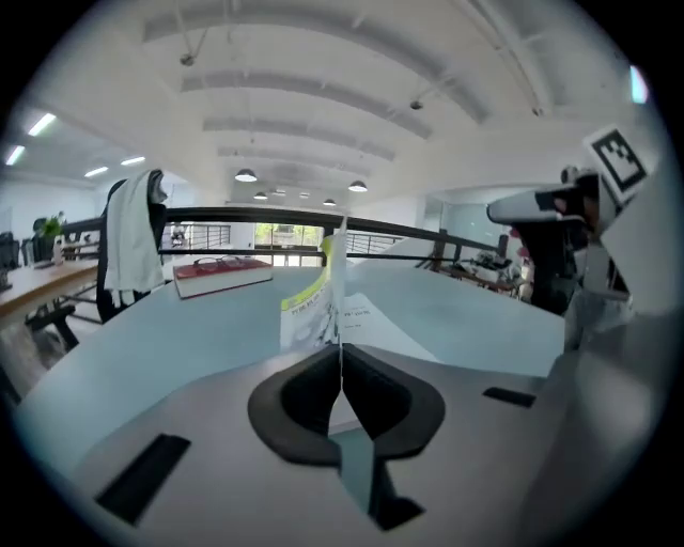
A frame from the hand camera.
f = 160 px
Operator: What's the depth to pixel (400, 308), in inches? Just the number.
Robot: 15.3
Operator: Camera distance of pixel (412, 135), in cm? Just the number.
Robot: 335.8
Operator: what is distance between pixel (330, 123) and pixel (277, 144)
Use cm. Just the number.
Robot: 181.8
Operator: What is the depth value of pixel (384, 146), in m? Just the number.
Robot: 4.198
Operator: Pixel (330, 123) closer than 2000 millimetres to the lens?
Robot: No.
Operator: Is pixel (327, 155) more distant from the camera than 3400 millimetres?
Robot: Yes.
